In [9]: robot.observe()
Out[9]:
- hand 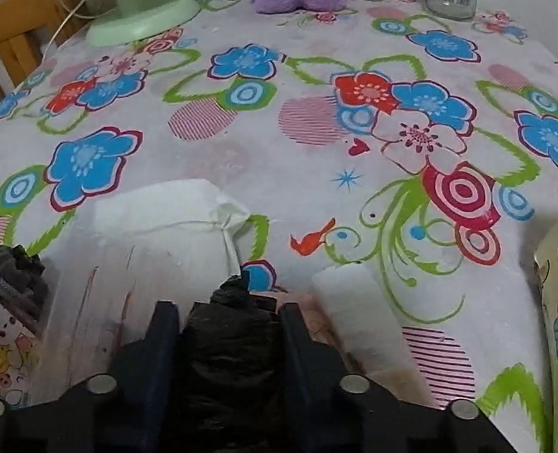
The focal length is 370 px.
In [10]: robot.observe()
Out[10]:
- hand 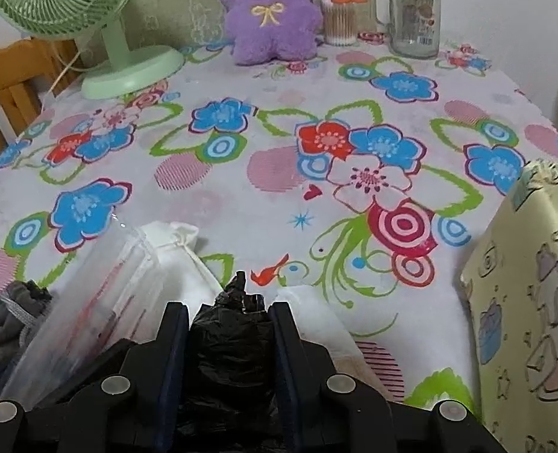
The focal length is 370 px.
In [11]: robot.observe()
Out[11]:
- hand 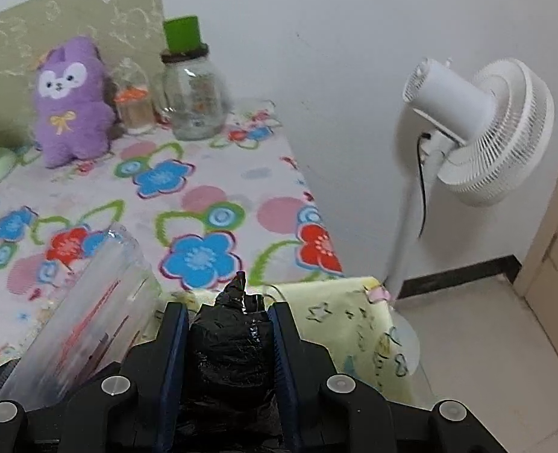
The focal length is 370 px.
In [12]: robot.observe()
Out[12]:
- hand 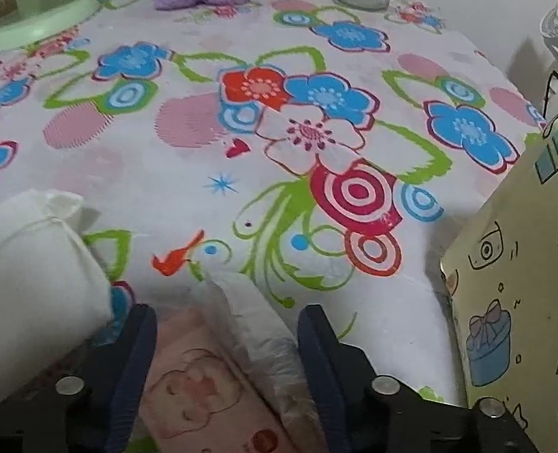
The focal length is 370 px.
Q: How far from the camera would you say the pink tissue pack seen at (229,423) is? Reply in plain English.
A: The pink tissue pack seen at (229,423) lies at roughly 0.113m from the camera.
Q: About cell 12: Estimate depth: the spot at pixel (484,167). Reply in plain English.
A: Seen from the camera, the spot at pixel (484,167) lies at a depth of 0.222m.
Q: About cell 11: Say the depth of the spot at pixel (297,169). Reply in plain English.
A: The spot at pixel (297,169) is at a depth of 0.470m.
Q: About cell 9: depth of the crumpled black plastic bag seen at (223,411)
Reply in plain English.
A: The crumpled black plastic bag seen at (223,411) sits 0.097m from the camera.
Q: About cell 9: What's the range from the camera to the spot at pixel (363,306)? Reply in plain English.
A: The estimated depth of the spot at pixel (363,306) from the camera is 0.146m.
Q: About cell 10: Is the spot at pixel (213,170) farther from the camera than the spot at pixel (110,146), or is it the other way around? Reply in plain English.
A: Looking at the spot at pixel (213,170) and the spot at pixel (110,146), the one further back is the spot at pixel (110,146).
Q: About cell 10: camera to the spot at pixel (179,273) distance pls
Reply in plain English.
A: Looking through the camera, the spot at pixel (179,273) is about 0.201m away.
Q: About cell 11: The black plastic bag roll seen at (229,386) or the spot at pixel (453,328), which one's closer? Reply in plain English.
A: Of the spot at pixel (453,328) and the black plastic bag roll seen at (229,386), the one in front from the camera's view is the black plastic bag roll seen at (229,386).
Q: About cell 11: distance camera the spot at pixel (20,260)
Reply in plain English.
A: The spot at pixel (20,260) lies at roughly 0.355m from the camera.
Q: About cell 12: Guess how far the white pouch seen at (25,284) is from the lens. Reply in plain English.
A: The camera is separated from the white pouch seen at (25,284) by 0.117m.
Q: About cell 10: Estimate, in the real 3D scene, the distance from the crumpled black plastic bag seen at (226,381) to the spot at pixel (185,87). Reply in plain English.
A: The Euclidean distance from the crumpled black plastic bag seen at (226,381) to the spot at pixel (185,87) measures 0.435m.
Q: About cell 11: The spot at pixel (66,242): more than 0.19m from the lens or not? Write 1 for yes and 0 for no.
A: 1
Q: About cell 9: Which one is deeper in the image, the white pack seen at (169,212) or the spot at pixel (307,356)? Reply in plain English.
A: Seen from the camera, of the spot at pixel (307,356) and the white pack seen at (169,212) the further one is the white pack seen at (169,212).
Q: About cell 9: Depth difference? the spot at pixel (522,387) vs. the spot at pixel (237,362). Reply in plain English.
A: The front-to-back separation from the spot at pixel (237,362) back to the spot at pixel (522,387) is 0.030m.
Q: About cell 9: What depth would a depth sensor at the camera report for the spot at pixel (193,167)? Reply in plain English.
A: The scene depth at the spot at pixel (193,167) is 0.233m.
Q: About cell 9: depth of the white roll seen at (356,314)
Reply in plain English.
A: The white roll seen at (356,314) sits 0.143m from the camera.
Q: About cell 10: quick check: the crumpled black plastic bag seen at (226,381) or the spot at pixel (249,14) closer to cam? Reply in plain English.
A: The nearer to the camera, of the crumpled black plastic bag seen at (226,381) and the spot at pixel (249,14), is the crumpled black plastic bag seen at (226,381).
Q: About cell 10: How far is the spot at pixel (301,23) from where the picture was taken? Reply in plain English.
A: Measured from the camera, the spot at pixel (301,23) is 0.452m away.
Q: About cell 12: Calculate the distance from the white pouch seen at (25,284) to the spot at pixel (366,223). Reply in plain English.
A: As the crow flies, the white pouch seen at (25,284) to the spot at pixel (366,223) is 0.159m.
